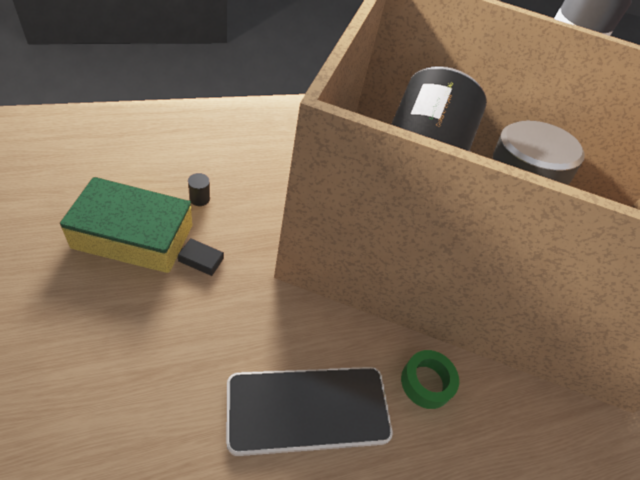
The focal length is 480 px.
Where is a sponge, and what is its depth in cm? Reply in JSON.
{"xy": [128, 224], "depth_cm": 46.0}
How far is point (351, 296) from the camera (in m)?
0.48
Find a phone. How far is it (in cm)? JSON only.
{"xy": [306, 410], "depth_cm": 41.0}
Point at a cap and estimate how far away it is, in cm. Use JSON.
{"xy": [199, 189], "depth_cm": 51.8}
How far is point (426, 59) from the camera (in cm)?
53.5
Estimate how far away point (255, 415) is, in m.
0.40
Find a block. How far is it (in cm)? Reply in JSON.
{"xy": [201, 257], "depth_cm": 48.3}
